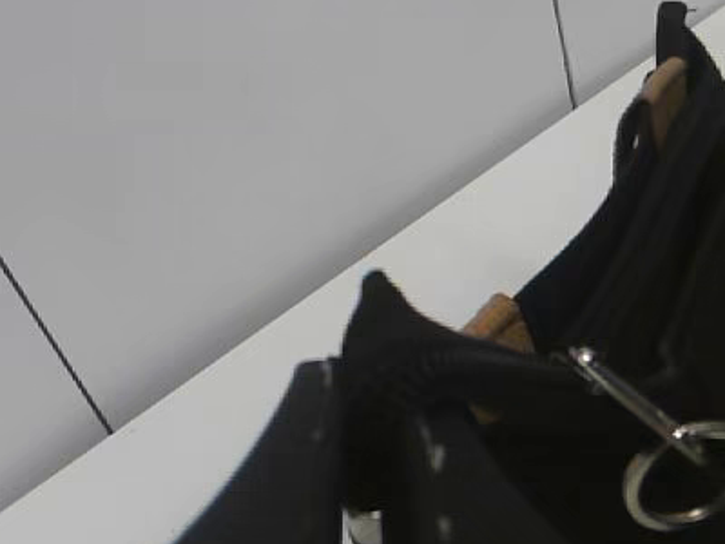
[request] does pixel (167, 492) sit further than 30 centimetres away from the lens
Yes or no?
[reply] yes
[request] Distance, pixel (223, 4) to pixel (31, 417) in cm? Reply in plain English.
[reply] Going straight from pixel (223, 4) to pixel (31, 417) covers 21.1 centimetres.
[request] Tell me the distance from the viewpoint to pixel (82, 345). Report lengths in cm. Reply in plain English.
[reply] From the lens, pixel (82, 345) is about 42.2 centimetres away.
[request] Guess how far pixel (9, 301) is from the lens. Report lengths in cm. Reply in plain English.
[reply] Seen from the camera, pixel (9, 301) lies at a depth of 39.2 centimetres.
